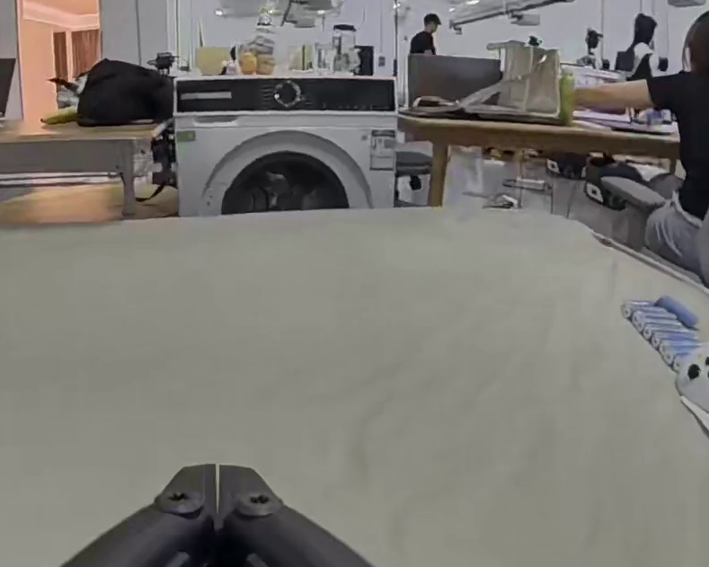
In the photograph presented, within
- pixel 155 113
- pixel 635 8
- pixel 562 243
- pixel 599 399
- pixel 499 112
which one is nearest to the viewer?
pixel 599 399

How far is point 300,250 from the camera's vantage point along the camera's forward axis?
30.93 inches

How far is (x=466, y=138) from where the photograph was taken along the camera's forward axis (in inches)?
52.27

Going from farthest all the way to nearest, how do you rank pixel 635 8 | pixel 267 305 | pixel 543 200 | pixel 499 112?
pixel 635 8, pixel 543 200, pixel 499 112, pixel 267 305

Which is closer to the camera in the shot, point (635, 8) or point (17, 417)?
point (17, 417)

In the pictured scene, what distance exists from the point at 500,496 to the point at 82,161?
3.786ft

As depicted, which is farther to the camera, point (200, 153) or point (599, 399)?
point (200, 153)

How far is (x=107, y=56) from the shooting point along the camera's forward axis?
16.847 feet

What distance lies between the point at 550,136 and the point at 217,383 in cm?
125.2

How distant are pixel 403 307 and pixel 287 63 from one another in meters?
1.02

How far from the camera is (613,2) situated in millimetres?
5100

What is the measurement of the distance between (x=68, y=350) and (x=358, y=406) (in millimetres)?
282

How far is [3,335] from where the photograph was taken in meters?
0.45

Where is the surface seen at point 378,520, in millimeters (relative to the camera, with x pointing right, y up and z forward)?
(21, -148, 304)

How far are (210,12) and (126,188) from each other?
23.274 ft

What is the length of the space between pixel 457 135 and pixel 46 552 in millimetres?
1295

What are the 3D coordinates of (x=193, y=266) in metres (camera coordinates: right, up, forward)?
(-0.225, 0.023, 0.695)

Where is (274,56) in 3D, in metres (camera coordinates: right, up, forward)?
(-0.206, 0.649, 1.356)

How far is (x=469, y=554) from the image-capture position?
28.2 cm

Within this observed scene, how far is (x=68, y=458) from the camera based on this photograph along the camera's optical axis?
308 millimetres

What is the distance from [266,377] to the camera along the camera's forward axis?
1.449ft

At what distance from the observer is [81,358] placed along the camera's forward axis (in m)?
0.43

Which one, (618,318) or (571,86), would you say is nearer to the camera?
(618,318)
